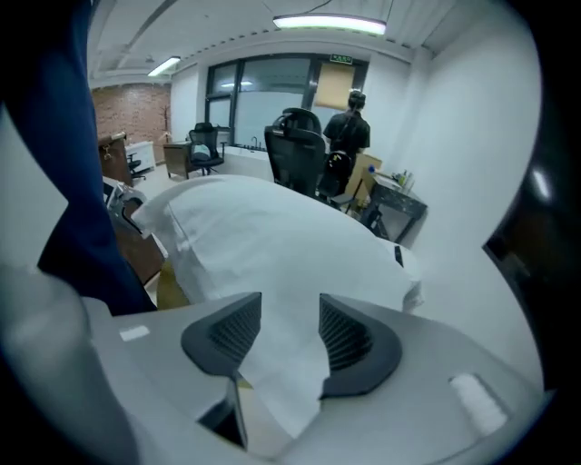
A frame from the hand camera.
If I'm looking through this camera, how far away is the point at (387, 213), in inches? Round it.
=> 59 inches
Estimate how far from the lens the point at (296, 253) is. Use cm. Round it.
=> 19 centimetres
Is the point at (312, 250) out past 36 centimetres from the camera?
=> no
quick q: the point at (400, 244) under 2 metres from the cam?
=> yes
